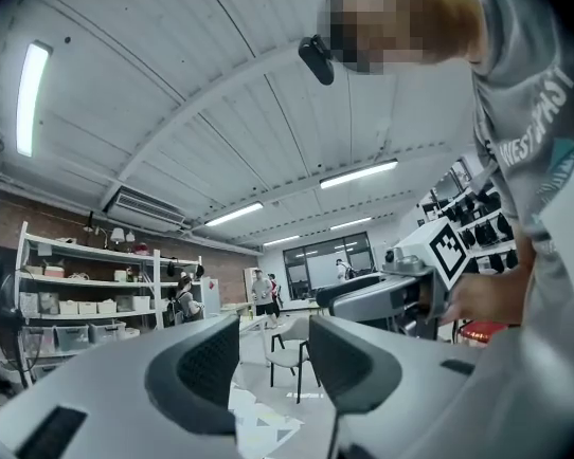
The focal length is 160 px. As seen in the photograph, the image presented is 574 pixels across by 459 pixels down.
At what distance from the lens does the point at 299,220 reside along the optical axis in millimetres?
4738

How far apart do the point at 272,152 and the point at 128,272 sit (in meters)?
2.75

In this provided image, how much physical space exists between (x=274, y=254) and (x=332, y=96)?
15.026 ft

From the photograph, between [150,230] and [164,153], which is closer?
[164,153]

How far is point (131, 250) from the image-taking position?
191.7 centimetres

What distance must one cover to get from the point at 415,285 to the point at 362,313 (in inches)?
2.68

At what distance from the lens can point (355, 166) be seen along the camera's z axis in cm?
257.6

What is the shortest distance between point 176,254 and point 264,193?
8.203 feet

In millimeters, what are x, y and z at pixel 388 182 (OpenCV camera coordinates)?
(2304, -1094, 3325)

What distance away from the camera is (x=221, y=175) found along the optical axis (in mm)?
2291

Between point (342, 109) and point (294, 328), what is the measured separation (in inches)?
103.76

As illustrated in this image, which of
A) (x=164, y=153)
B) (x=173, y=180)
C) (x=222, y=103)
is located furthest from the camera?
(x=173, y=180)

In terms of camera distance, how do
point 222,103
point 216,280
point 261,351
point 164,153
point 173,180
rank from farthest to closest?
point 216,280, point 261,351, point 173,180, point 164,153, point 222,103

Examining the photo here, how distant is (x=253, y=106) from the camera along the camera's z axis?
4.618ft

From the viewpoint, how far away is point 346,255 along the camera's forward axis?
496.7 centimetres

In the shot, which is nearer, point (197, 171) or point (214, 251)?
point (197, 171)

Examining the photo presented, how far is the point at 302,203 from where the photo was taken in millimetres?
3765

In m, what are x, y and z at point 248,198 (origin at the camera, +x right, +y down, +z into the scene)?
(-0.753, -0.622, 3.076)

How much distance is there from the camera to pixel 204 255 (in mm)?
4128

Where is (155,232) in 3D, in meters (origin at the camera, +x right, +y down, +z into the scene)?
(-2.722, 0.015, 2.723)

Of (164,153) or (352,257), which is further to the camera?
(352,257)

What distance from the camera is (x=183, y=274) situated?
265.8cm

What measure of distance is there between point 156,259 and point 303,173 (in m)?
2.87
